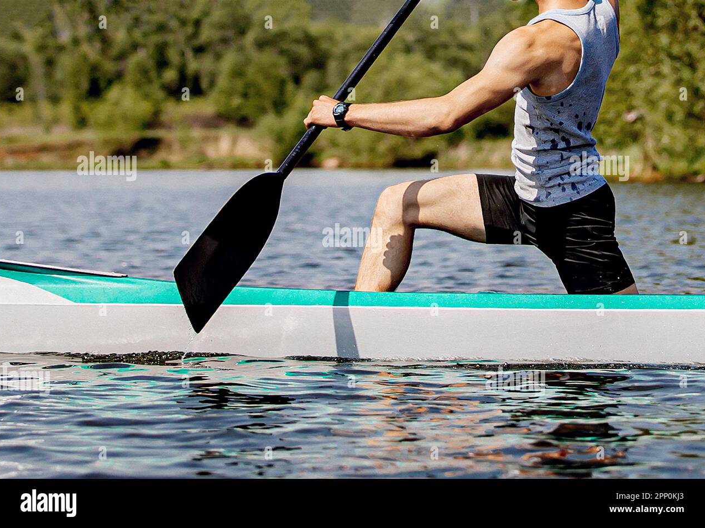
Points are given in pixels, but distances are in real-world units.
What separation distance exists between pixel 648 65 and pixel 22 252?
24951 millimetres

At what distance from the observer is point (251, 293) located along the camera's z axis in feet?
19.0

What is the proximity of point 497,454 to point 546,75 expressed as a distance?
1826 millimetres

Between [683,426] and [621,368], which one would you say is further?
[621,368]

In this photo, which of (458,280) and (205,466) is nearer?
(205,466)

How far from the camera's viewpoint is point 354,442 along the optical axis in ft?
14.4

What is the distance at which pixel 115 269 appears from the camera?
12.3m

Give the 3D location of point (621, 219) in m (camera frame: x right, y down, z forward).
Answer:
(5.09, -0.84, 18.61)

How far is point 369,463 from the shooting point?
4105 millimetres

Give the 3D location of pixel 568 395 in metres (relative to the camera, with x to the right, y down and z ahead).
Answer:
(1.13, 0.69, 5.15)

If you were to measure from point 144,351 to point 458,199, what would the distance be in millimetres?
2116

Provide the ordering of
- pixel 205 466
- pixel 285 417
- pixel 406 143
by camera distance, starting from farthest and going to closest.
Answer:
pixel 406 143
pixel 285 417
pixel 205 466

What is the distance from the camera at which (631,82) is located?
111 feet

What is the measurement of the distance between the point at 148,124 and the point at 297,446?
74.3 m

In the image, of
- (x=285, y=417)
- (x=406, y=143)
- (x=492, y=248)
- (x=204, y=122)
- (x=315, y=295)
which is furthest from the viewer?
(x=204, y=122)

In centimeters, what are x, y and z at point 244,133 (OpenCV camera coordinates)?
(-710, -857, 6487)

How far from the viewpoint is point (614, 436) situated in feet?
14.6

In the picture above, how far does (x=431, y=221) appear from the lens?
17.6 ft

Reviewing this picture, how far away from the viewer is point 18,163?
6206cm

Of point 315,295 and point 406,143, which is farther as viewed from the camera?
point 406,143

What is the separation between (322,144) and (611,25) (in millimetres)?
54157

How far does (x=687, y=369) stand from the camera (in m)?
5.54

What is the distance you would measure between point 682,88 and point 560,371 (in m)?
28.5
